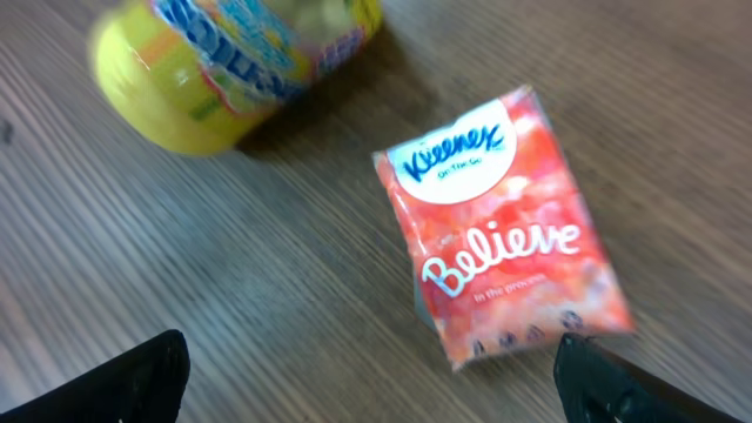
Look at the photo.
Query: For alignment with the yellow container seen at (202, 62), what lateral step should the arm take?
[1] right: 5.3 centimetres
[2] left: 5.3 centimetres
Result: 2
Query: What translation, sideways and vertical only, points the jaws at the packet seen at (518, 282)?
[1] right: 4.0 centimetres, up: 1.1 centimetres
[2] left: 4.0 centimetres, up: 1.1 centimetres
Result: 1
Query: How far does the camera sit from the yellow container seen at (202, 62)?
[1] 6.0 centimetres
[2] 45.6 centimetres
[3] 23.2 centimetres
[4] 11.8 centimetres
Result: 4
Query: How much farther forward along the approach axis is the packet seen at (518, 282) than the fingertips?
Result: 1.4 centimetres
